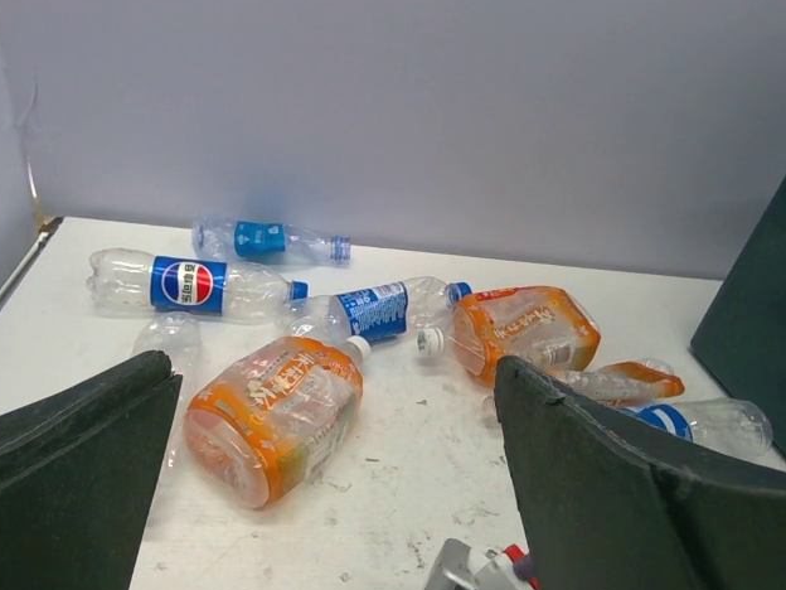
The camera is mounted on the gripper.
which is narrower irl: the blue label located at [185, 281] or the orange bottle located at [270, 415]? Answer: blue label
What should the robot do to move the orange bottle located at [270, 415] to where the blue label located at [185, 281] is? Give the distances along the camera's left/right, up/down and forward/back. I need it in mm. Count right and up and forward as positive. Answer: (-110, 113, 139)
